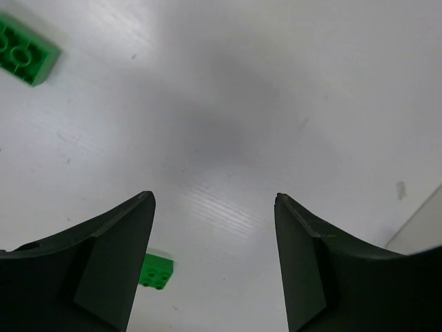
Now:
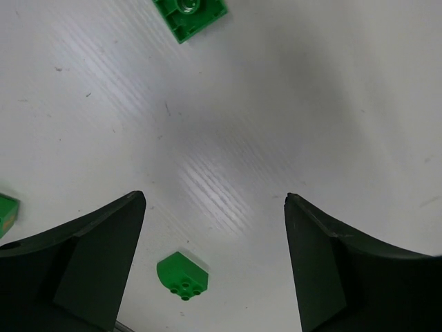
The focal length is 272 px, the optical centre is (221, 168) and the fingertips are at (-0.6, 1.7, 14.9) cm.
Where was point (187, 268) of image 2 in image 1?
[149, 260]
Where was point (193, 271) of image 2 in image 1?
[155, 261]
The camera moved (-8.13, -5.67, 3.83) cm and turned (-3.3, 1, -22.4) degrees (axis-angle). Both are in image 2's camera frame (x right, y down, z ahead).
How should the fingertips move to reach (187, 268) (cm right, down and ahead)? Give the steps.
Same point in image 1: (149, 260)
Lens distortion: small
With the camera's turn undone = (149, 260) rotated by (3.3, -1, 22.4) degrees = (119, 209)
Disparity in x = 119 - 187 = -68 px
Pixels from centre = 119 - 221 = -102 px
Depth = (focal length × move right - pixels from centre × move ahead) / disparity = (272 × (-8.13) - (-102) × 3.83) / (-68) = (-2211.36 - (-390.66)) / (-68) = -1820.7 / (-68) = 26.8 cm
Right of the camera = (x - centre x) × depth / focal length = (187 - 221) × 26.8 / 272 = -3.4 cm
Down from the camera = (y - centre y) × depth / focal length = (268 - 168) × 26.8 / 272 = 9.9 cm
Offset = (right, down, depth) - fingertips = (-3.4, 9.9, 26.8) - (-0.6, 1.7, 14.9) = (-2.8, 8.2, 11.9) cm
Between the fingers? no
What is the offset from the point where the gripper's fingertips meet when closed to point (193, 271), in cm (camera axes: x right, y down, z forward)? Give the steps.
Same point in image 1: (155, 261)
Lens distortion: small
With the camera's turn undone = (155, 261) rotated by (3.3, -1, 22.4) degrees = (124, 212)
Disparity in x = 124 - 193 = -69 px
Pixels from centre = 124 - 221 = -97 px
Depth = (focal length × move right - pixels from centre × move ahead) / disparity = (272 × (-8.13) - (-97) × 3.83) / (-69) = (-2211.36 - (-371.51)) / (-69) = -1839.85 / (-69) = 26.7 cm
Right of the camera = (x - centre x) × depth / focal length = (193 - 221) × 26.7 / 272 = -2.7 cm
Down from the camera = (y - centre y) × depth / focal length = (271 - 168) × 26.7 / 272 = 10.1 cm
Offset = (right, down, depth) - fingertips = (-2.7, 10.1, 26.7) - (-0.6, 1.7, 14.9) = (-2.1, 8.4, 11.8) cm
Between the fingers? no
